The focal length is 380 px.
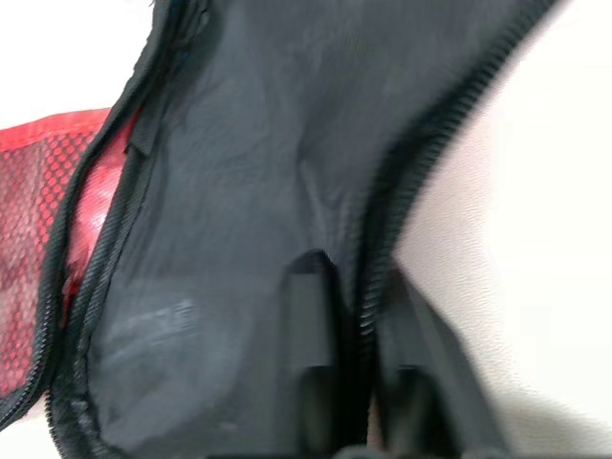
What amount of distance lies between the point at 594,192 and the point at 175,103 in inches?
5.51

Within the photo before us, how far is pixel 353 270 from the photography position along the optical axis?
74 millimetres

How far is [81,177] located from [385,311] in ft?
0.408

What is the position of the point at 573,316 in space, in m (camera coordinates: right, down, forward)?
(0.073, 0.023, 0.100)

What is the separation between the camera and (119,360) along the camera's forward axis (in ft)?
0.373

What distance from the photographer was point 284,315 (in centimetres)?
6.6

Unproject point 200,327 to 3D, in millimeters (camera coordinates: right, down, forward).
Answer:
(-29, 28, 109)

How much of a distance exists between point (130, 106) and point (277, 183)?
0.071m

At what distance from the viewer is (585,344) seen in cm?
9.6

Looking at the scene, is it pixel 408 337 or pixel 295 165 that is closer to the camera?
pixel 408 337

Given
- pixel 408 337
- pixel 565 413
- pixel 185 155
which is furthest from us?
pixel 185 155

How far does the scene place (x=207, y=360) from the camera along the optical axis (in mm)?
105

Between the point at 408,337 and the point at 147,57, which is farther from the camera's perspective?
the point at 147,57

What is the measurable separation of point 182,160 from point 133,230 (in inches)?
1.16

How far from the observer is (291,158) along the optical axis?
0.114m

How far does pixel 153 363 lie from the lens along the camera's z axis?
0.362ft

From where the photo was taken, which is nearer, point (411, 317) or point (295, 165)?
point (411, 317)

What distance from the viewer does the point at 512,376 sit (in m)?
0.098

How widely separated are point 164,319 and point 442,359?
0.083 m

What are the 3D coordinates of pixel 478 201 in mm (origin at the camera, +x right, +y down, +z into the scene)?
(54, -9, 114)

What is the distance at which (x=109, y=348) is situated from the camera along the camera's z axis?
0.116 metres

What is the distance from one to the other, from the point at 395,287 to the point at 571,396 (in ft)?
0.212

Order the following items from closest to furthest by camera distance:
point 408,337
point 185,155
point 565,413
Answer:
point 408,337 < point 565,413 < point 185,155
